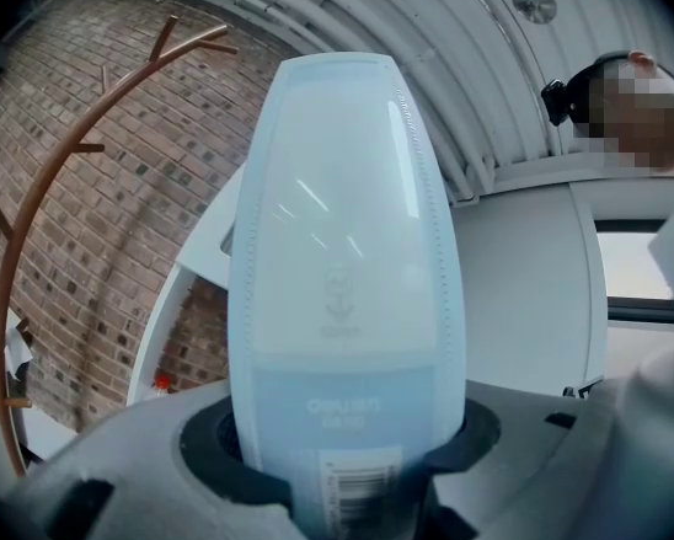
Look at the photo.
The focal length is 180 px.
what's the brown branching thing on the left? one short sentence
It looks like a wooden coat rack.
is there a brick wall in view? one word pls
Yes
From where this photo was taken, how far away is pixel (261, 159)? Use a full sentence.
Pixel (261, 159) sits 7.8 centimetres from the camera.
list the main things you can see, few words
Pale blue case, gripper, brick wall, wooden coat rack, ceiling pipes, person
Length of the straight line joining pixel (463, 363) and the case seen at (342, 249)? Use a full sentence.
The direct distance between pixel (463, 363) and the case seen at (342, 249) works out to 6.5 centimetres.
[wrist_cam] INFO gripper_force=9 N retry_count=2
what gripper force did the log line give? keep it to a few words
9 N
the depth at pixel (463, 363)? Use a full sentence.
Measured from the camera, pixel (463, 363) is 5.9 centimetres away.
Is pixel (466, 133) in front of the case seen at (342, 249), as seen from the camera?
no
